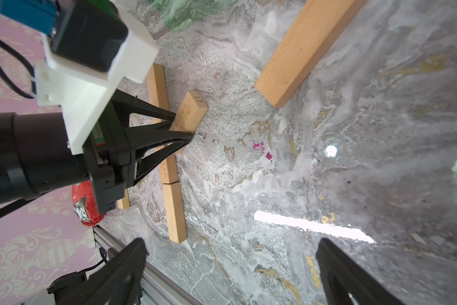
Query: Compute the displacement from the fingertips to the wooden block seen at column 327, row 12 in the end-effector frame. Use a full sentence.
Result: To bring the fingertips to the wooden block seen at column 327, row 12, the gripper must move 5.5 cm to the right, 10.7 cm up and 6.0 cm forward.
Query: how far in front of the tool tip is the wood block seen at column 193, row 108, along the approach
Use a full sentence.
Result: The along-axis distance from the fingertips to the wood block seen at column 193, row 108 works out to 12.3 cm.
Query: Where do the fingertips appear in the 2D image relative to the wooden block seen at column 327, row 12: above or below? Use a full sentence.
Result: In the 2D image, the fingertips are below the wooden block seen at column 327, row 12.
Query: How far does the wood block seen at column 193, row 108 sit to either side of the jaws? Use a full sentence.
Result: The horizontal offset in the image from the tool tip to the wood block seen at column 193, row 108 is 4.0 cm to the left.
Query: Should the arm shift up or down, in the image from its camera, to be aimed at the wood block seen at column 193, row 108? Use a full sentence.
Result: In my own camera frame, to point at the wood block seen at column 193, row 108 I have to go up.
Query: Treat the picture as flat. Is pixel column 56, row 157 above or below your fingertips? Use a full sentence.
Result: In the picture, pixel column 56, row 157 is above the fingertips.
